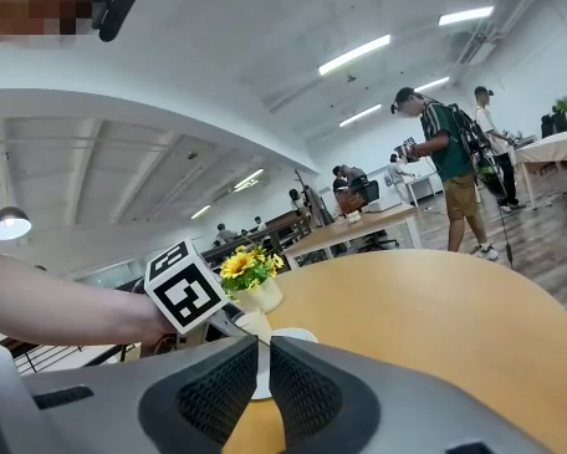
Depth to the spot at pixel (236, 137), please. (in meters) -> 2.228m.
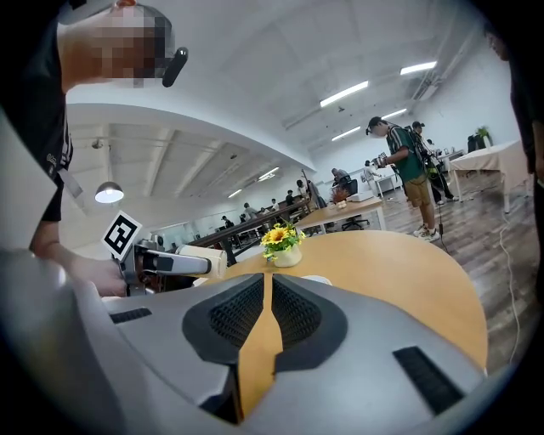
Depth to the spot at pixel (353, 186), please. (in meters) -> 2.470m.
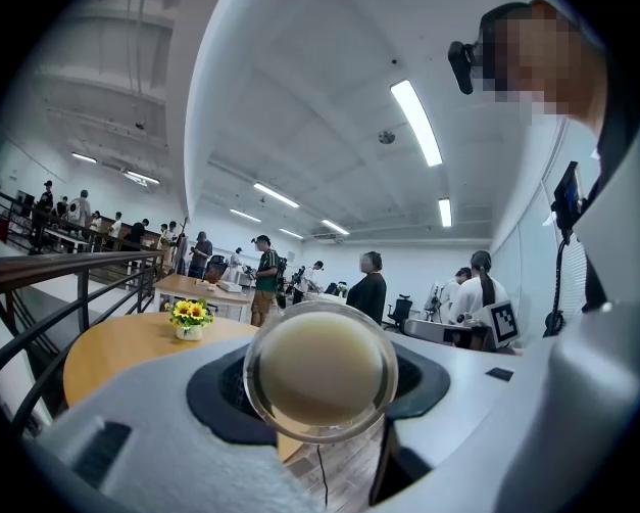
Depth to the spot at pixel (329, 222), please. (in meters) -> 4.651m.
